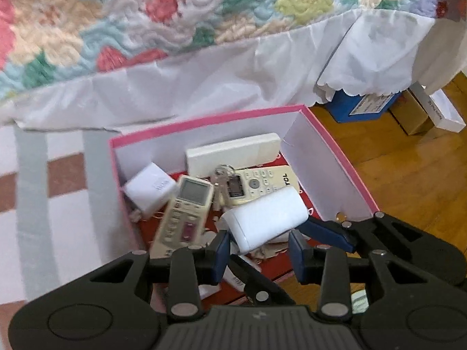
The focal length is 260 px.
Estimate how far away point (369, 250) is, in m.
0.147
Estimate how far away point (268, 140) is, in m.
0.370
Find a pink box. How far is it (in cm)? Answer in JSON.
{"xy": [331, 183], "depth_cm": 37.7}
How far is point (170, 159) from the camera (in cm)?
33.0
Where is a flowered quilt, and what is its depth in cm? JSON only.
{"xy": [106, 0], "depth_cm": 20.6}
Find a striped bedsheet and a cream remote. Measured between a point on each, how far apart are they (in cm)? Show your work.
Striped bedsheet: pixel (51, 221), depth ≈ 26.9 cm
Cream remote: pixel (181, 228), depth ≈ 29.1 cm
Gap in the image plane ≈ 19.8 cm
Depth gap = 29.1 - 26.9 = 2.2 cm
Total distance = √(gap in the image plane² + depth gap²) = √(19.8² + 2.2²) = 19.9 cm
